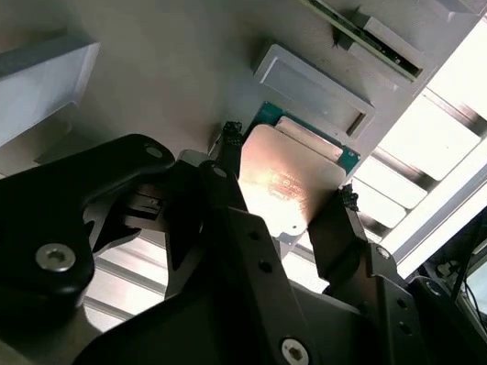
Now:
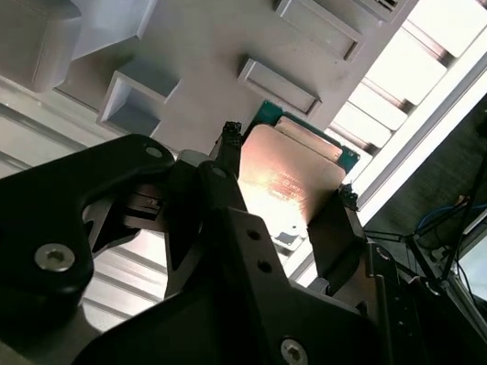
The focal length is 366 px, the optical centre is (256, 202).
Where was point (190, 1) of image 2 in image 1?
[140, 58]
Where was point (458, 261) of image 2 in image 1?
[466, 281]
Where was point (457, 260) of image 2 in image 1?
[465, 280]
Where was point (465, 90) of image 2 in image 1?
out of view
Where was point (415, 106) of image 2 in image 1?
[436, 181]
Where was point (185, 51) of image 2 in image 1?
[139, 119]
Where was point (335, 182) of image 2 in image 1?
moved
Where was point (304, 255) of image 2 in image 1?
hidden
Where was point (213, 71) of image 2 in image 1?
[176, 143]
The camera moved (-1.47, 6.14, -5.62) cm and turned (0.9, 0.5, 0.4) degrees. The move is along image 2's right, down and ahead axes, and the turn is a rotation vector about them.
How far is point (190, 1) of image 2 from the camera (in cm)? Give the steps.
Same point in image 1: (140, 58)
Lens distortion: small
Corrected for the turn = (140, 58) rotated by (-0.9, -0.5, -0.4) degrees = (136, 65)
Parallax in y = 65 - 1 = 64 px
Pixels from centre = 65 - 202 = -137 px
Depth = (focal length · move down - pixels from centre · move ahead) / parallax = (366 · 6.14 - (-137) · (-5.62)) / 64 = (2247.24 - 769.94) / 64 = 1477.3 / 64 = 23.1 cm
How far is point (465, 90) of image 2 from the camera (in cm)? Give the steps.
Same point in image 1: out of view, so can't triangulate
Depth ≈ 26.1 cm
